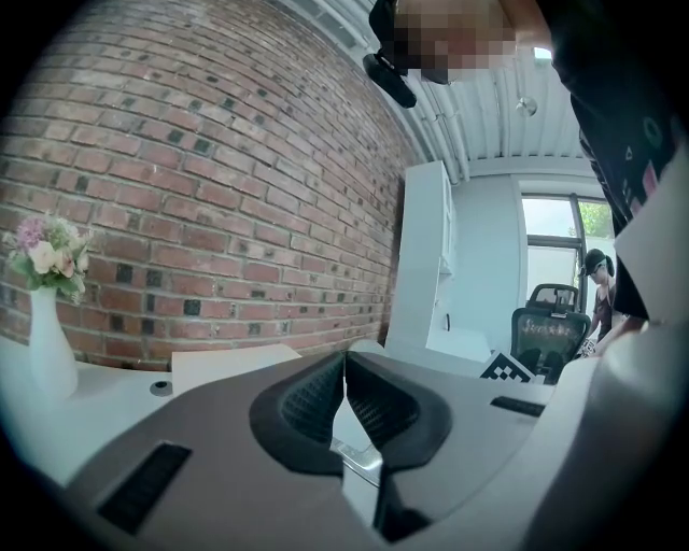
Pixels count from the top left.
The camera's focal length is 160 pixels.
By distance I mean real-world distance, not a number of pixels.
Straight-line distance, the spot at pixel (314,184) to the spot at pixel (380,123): 880 millimetres.
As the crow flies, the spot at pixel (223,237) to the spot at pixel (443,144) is 2007 millimetres.
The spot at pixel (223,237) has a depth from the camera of 377 millimetres.
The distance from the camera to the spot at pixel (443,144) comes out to 1257 millimetres.
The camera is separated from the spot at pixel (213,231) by 356 millimetres.
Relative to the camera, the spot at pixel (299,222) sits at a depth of 549 millimetres.
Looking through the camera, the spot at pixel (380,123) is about 906 millimetres away.
